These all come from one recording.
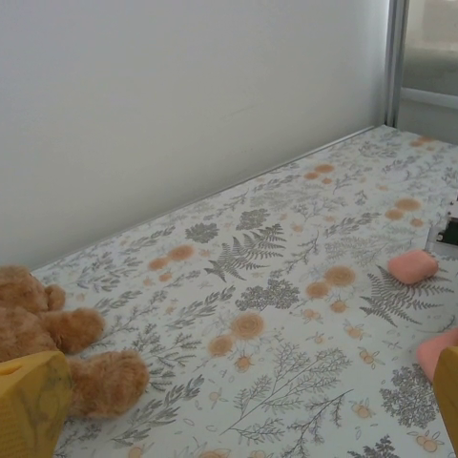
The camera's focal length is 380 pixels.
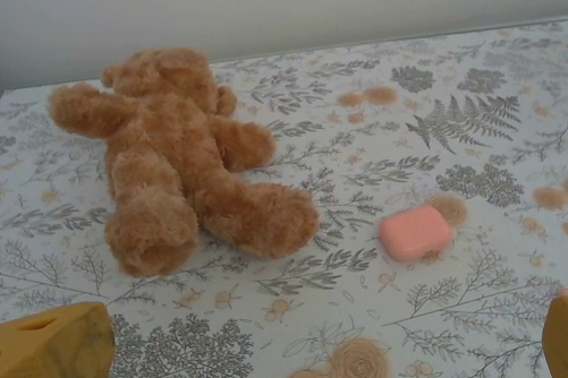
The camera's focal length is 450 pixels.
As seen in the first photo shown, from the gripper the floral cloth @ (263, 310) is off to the right.
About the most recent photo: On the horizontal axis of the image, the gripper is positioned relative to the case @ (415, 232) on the left.
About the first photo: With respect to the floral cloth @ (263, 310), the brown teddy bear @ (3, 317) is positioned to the left in the frame.
